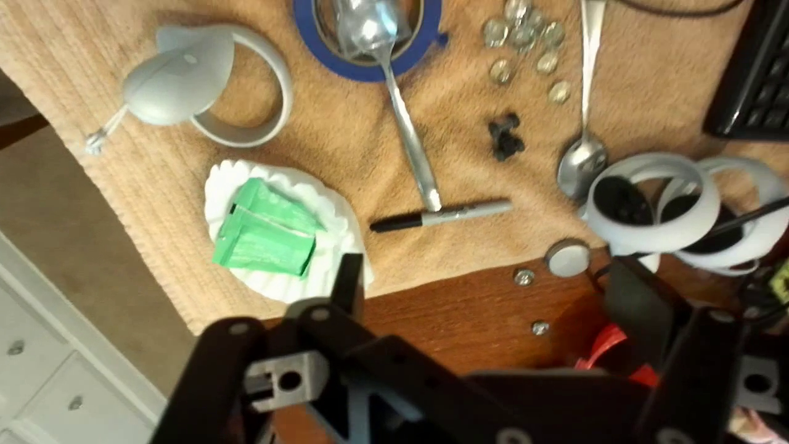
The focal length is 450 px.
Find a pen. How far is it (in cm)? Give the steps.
Position in the image: (428, 217)
Endpoints: (370, 226), (512, 205)
Apparent span = √((512 - 370)² + (226 - 205)²) = 144 px
Physical span ≈ 13.7 cm
Distance from the camera = focal length × physical span / apparent span = 450 × 13.7 / 144 = 42.8 cm
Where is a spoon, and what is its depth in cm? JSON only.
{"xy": [584, 159], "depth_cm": 40.0}
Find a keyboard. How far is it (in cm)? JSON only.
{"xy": [749, 108], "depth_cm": 35.9}
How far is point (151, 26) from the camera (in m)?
0.36
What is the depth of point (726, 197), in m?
0.41
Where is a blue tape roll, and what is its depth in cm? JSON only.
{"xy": [360, 73], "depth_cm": 35.3}
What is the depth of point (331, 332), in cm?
10.8
